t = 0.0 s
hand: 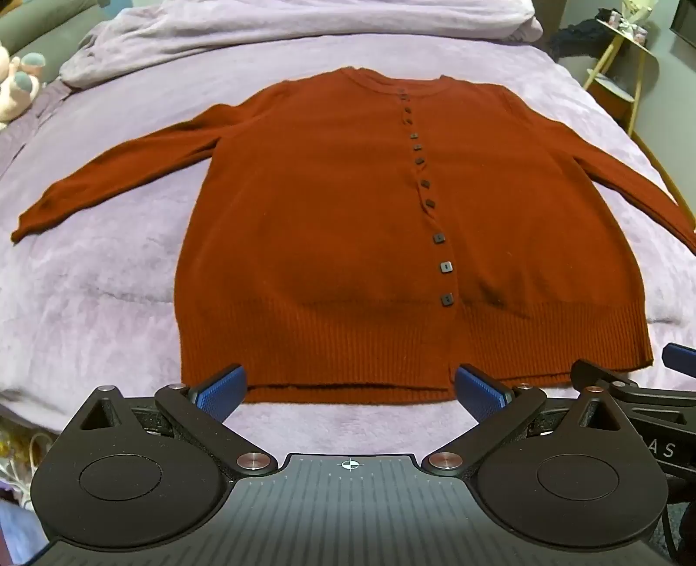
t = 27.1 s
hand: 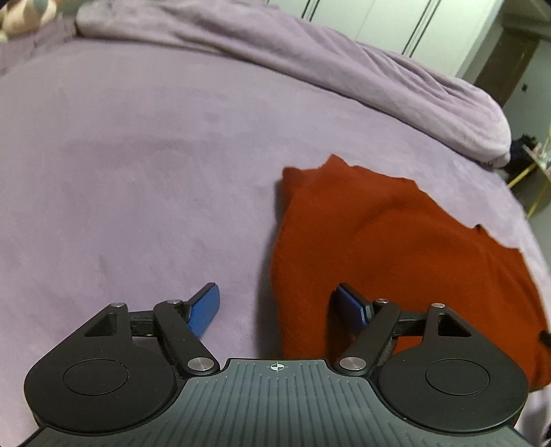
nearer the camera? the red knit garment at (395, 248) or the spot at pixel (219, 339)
the spot at pixel (219, 339)
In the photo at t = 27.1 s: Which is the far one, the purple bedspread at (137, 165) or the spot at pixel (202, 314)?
the purple bedspread at (137, 165)
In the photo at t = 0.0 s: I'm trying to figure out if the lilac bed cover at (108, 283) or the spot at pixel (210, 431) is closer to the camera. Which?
the spot at pixel (210, 431)
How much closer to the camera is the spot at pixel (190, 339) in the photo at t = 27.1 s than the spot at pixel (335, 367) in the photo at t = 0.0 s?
161 millimeters
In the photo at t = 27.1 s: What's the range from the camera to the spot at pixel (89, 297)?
around 125 millimeters
